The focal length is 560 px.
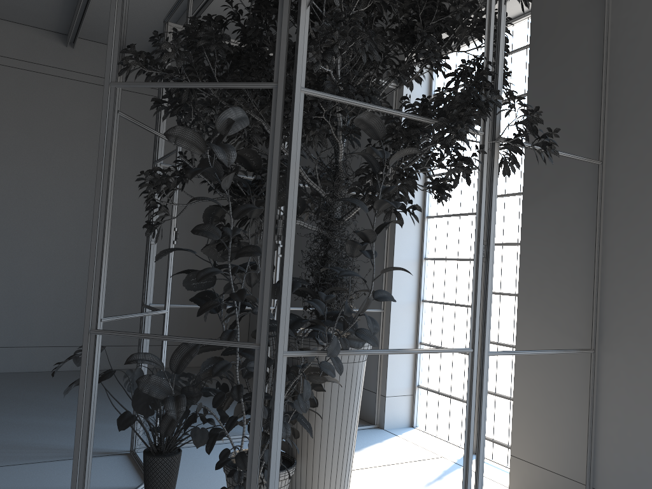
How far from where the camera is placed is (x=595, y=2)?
357cm

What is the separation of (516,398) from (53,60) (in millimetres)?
6770

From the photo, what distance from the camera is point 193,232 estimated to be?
244cm

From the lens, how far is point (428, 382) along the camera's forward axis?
550 cm

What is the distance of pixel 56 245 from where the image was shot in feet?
23.7

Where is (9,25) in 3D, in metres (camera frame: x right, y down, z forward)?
(-3.91, -2.70, 6.98)

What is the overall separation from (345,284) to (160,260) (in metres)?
4.99

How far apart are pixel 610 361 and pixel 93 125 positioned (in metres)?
6.68

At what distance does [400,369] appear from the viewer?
5.56 metres

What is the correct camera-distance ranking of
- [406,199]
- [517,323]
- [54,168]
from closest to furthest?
[406,199] < [517,323] < [54,168]

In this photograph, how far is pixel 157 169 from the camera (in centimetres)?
317

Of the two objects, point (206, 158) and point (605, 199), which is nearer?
point (206, 158)

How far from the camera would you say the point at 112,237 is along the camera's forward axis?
756 cm

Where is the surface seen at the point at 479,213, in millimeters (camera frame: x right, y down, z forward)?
(790, -159, 2912)

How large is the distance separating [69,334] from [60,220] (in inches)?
58.0

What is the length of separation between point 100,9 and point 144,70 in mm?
4211

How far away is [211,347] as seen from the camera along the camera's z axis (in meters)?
3.60

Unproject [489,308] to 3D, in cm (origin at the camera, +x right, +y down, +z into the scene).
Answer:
(85, 33, 293)

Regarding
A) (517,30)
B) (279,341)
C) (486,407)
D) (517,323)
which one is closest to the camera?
(279,341)

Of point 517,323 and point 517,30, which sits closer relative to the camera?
point 517,323

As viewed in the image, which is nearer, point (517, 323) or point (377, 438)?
point (517, 323)

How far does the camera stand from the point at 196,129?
285 cm

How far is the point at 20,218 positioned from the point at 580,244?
21.1ft
